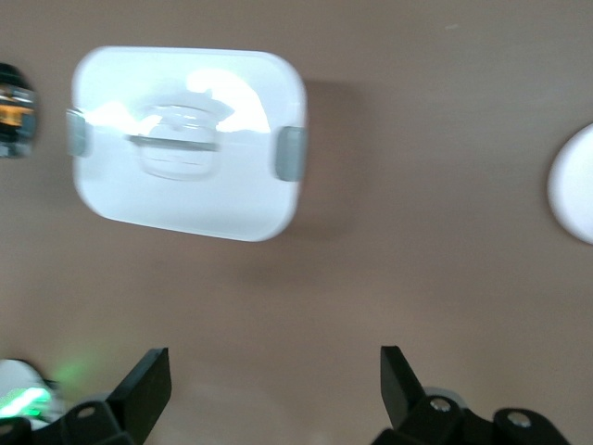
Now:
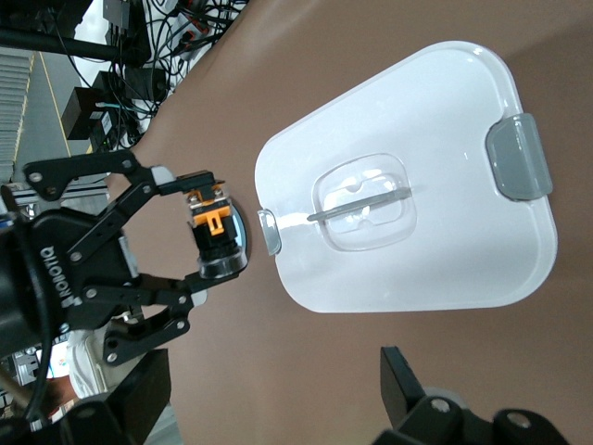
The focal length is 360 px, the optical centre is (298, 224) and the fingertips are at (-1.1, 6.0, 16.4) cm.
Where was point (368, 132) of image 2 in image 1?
[200, 89]
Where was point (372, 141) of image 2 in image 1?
[200, 98]
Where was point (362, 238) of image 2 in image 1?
[169, 169]
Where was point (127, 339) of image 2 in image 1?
out of view
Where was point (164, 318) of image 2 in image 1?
out of view
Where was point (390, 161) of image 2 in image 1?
[209, 119]
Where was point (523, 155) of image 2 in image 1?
[292, 153]
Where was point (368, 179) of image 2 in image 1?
[189, 125]
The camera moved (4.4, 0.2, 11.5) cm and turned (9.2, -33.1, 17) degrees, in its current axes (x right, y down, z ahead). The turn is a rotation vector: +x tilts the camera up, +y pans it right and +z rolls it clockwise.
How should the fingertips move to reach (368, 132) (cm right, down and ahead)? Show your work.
Match in image 1: (200, 89)
Lens distortion: small
With the camera's turn undone = (200, 89) rotated by (-9.2, 33.1, -17) degrees = (385, 155)
Disparity in y = 155 - 132 = 23 px
Pixels from centre = 155 - 224 = -69 px
Depth = (focal length * move down - pixels from centre * move ahead) / disparity = (360 * 0.2 - (-69) * 11.5) / 23 = (72 - (-793.5)) / 23 = 865.5 / 23 = 37.6 cm
Right of the camera = (x - centre x) * depth / focal length = (368 - 298) * 37.6 / 360 = 7.3 cm
Down from the camera = (y - centre y) * depth / focal length = (132 - 224) * 37.6 / 360 = -9.6 cm
From the fingertips = (right, down, depth) - fingertips = (7.3, -9.6, 37.6) - (-1.1, 6.0, 16.4) = (8.4, -15.6, 21.2) cm
Between the fingers? no
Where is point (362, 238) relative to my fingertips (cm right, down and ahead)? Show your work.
Match in image 1: (169, 169)
Lens distortion: small, but the point shifts too little to triangulate reliably
Depth ~ 39.6 cm
Right of the camera = (x - centre x) * depth / focal length = (362 - 298) * 39.6 / 360 = 7.0 cm
Down from the camera = (y - centre y) * depth / focal length = (238 - 224) * 39.6 / 360 = 1.5 cm
From the fingertips = (right, down, depth) - fingertips = (7.0, 1.5, 39.6) - (-1.1, 6.0, 16.4) = (8.1, -4.5, 23.2) cm
Between the fingers? no
